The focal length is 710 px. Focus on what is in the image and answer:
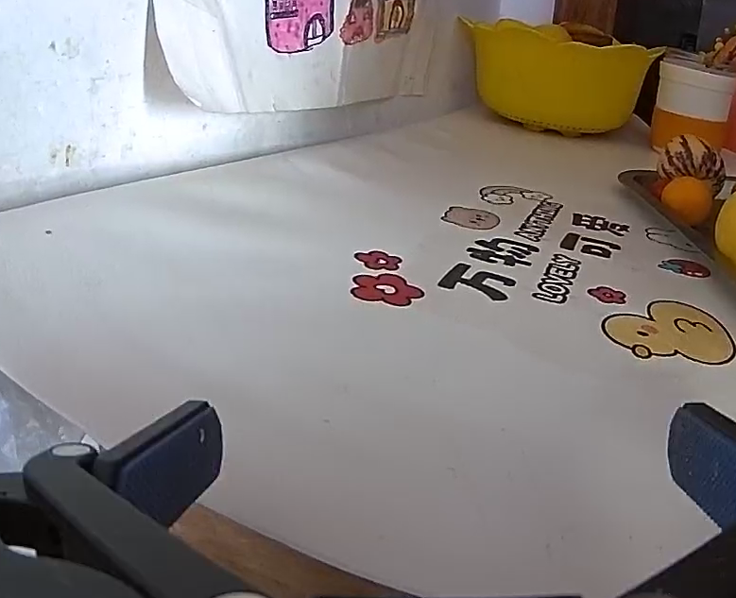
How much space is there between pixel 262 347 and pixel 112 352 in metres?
0.052

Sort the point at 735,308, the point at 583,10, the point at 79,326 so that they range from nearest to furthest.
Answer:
1. the point at 79,326
2. the point at 735,308
3. the point at 583,10

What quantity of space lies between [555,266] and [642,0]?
763 mm

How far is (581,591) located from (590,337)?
0.458 feet

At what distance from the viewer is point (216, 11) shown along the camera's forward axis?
0.364m

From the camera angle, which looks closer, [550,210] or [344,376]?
[344,376]

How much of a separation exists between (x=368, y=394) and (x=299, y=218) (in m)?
0.148

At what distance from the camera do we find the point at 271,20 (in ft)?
1.336

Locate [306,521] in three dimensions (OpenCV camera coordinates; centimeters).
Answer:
(-1.6, 5.5, 16.9)

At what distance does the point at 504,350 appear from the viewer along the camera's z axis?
0.260 metres

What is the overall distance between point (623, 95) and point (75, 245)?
55.9 cm

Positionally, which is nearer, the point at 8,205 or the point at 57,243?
the point at 57,243

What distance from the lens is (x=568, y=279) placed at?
33.1 centimetres

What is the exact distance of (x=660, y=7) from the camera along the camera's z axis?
89.7 cm

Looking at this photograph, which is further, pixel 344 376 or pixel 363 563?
pixel 344 376

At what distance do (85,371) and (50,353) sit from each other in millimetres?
13

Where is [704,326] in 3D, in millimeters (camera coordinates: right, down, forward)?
(150, 14, 290)

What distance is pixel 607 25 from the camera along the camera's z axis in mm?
752

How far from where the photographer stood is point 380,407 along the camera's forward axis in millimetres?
218

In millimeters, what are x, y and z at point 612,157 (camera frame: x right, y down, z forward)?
(221, -127, 601)

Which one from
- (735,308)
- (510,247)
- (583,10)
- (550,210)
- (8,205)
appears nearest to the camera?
(8,205)

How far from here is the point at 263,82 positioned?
1.362 feet

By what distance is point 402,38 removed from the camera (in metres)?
0.565
